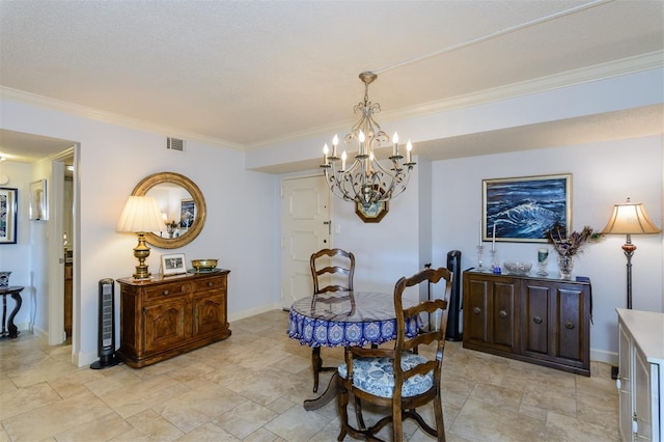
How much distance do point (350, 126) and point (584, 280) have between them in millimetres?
2671

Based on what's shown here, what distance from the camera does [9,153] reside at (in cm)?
352

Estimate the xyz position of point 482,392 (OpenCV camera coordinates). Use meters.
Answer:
(1.18, 1.34, 2.53)

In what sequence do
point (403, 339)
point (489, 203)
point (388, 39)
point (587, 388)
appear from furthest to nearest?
point (489, 203)
point (587, 388)
point (388, 39)
point (403, 339)

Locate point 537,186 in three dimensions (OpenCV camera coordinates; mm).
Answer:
(2154, -364, 3391)

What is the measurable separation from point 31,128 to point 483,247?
14.9 feet

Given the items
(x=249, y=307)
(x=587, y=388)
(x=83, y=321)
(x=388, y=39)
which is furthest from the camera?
(x=249, y=307)

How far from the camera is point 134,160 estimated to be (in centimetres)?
344

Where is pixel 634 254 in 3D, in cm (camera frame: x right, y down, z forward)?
(278, 31, 298)

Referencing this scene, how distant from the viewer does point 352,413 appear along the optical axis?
2.28 metres

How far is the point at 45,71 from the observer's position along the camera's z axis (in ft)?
7.63

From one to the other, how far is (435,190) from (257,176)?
8.38 feet

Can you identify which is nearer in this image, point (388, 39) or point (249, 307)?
point (388, 39)

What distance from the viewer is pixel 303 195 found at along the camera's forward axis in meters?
4.86

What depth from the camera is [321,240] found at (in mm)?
4684

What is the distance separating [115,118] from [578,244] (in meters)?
4.69

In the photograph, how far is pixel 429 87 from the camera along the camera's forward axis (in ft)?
8.63

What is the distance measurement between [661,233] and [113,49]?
4.52 meters

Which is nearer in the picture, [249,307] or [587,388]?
[587,388]

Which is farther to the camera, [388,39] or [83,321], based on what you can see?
[83,321]

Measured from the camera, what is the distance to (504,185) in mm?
3574

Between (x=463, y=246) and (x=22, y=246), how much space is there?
5.45m

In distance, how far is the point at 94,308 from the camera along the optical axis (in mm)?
3176
